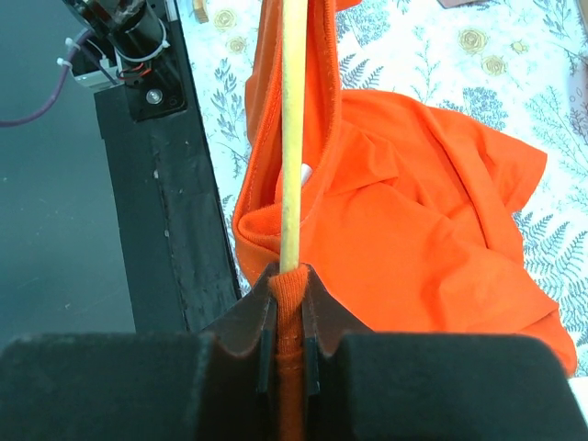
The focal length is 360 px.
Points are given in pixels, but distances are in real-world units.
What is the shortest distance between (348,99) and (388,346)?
16.07 inches

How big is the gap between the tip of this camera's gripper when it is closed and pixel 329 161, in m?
0.05

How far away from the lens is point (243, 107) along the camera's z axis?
0.43 meters

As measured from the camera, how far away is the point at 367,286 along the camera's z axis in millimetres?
354

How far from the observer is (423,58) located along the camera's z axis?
426 mm

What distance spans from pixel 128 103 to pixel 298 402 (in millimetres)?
449

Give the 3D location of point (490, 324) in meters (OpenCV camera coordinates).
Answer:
(0.176, 0.090, 0.321)

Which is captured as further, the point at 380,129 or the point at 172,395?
the point at 380,129

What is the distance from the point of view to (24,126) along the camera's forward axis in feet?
1.48

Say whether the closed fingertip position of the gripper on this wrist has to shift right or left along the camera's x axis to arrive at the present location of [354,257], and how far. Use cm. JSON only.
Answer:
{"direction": "right", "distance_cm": 6.2}

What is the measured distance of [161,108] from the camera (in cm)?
43.4

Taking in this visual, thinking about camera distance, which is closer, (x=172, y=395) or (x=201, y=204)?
(x=172, y=395)

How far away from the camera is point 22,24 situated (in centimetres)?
47.6

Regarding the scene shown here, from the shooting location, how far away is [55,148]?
441 mm

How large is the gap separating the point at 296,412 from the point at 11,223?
48.2 centimetres

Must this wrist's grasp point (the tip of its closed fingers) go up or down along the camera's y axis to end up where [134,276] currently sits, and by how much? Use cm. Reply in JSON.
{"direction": "down", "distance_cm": 3.9}

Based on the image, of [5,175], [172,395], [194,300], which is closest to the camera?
[172,395]

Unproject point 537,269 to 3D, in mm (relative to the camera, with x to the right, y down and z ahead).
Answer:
(256, 47, 376)

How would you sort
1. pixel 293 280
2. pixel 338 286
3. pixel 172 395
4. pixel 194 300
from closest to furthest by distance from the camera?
pixel 172 395
pixel 293 280
pixel 338 286
pixel 194 300

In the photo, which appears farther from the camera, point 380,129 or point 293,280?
point 380,129

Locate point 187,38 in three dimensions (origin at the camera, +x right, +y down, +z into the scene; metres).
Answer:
(-0.135, -0.236, 0.454)

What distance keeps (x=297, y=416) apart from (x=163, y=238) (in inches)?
13.97

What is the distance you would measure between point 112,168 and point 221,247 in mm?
168

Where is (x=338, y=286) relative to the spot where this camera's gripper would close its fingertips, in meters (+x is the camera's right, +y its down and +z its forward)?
(0.045, 0.042, 0.208)

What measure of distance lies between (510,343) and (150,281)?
1.364 feet

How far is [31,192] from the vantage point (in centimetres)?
43.4

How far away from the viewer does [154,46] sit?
42.7 centimetres
